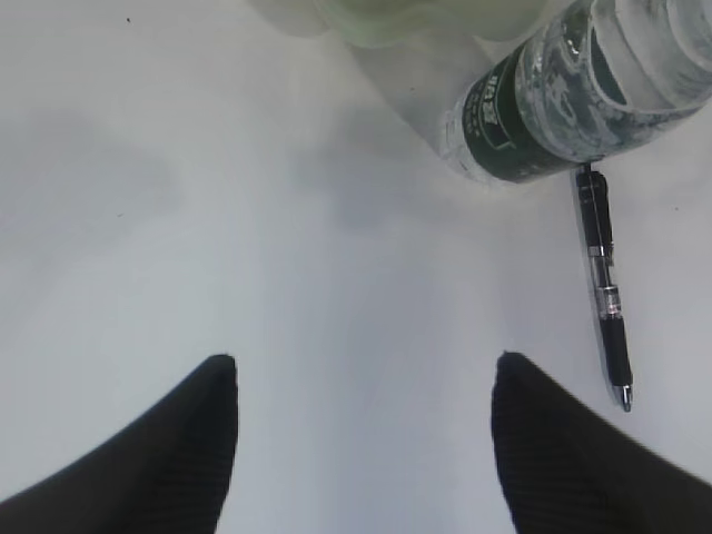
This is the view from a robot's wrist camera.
Is the horizontal gap from the bottle at pixel column 612, row 75 to the right edge bigger than half the image width?
Answer:
no
Someone who gets it wrong says the bottle at pixel column 612, row 75 is on which side of the gripper in the camera view, right or left?
Answer:
left
